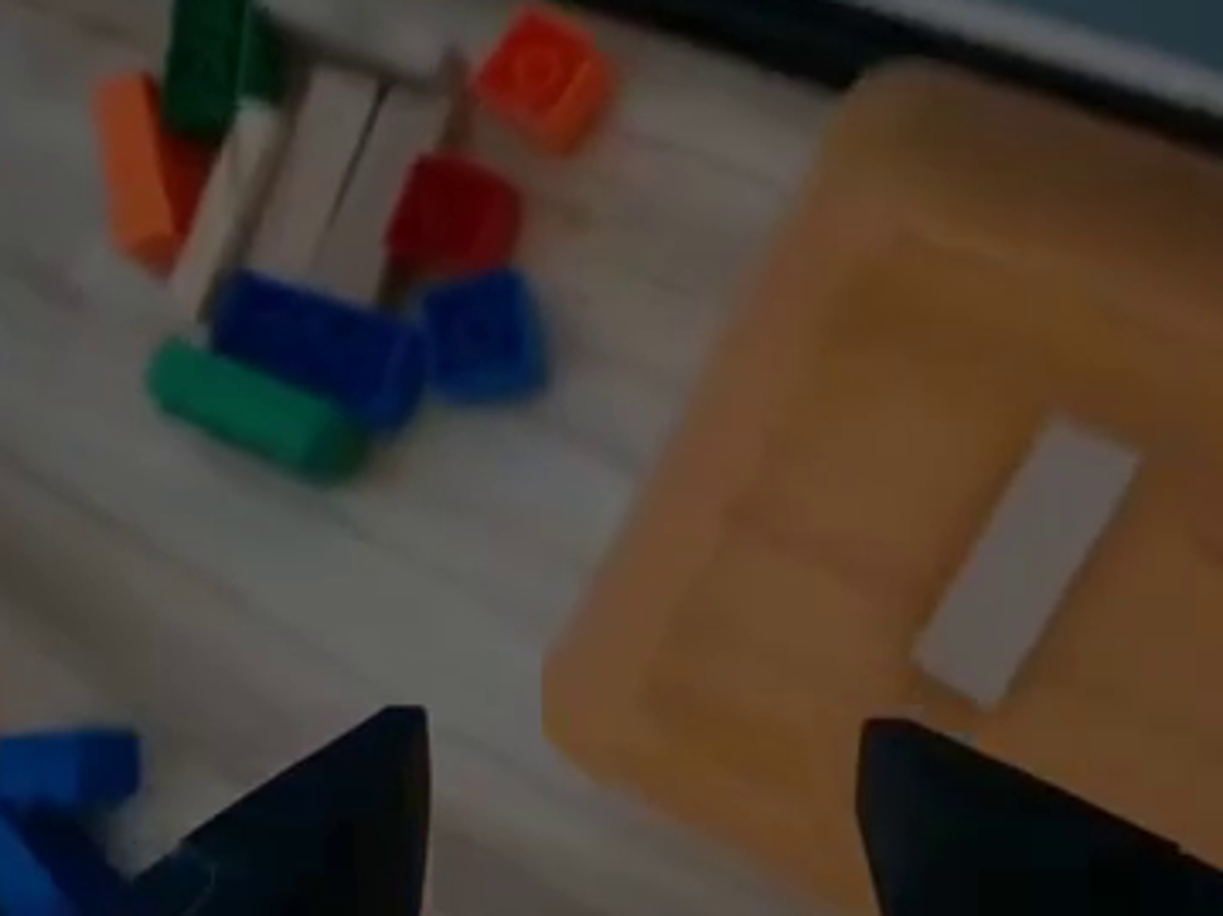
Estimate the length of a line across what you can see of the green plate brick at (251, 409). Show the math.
Real size ≈ 7.2 cm
Endpoints: (152, 364), (363, 460)
Size in the image = √((363 - 152)² + (460 - 364)²) = 232 px
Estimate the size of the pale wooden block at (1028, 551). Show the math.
Real size ≈ 7.5 cm
Endpoints: (948, 686), (1097, 438)
Size in the image = √((1097 - 948)² + (686 - 438)²) = 289 px
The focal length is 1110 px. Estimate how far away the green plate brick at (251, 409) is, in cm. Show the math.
Depth = focal length · real size / size in the image = 1110 · 7.2 / 232 = 34.4 cm
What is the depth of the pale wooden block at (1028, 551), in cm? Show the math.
Depth = focal length · real size / size in the image = 1110 · 7.5 / 289 = 28.8 cm
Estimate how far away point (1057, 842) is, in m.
0.076
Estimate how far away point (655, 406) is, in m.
0.336
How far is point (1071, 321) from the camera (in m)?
0.308
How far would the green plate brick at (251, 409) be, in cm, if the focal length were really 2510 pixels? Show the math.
Depth = focal length · real size / size in the image = 2510 · 7.2 / 232 = 77.9 cm
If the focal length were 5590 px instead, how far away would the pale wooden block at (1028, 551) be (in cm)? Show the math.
Depth = focal length · real size / size in the image = 5590 · 7.5 / 289 = 145.1 cm
